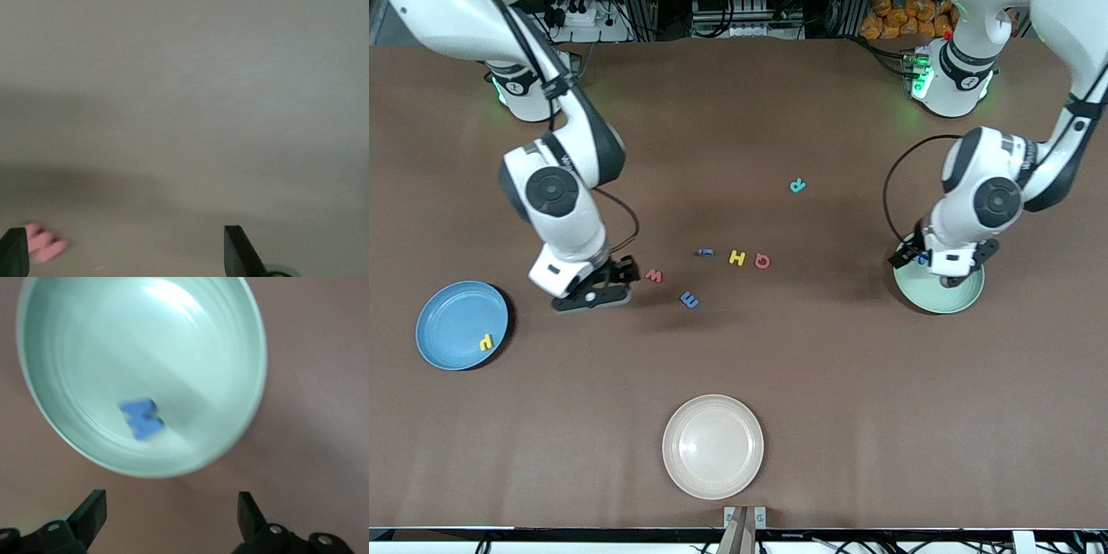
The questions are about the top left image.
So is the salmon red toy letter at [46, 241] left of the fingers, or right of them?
left

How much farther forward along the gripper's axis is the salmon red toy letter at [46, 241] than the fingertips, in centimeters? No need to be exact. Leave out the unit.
10

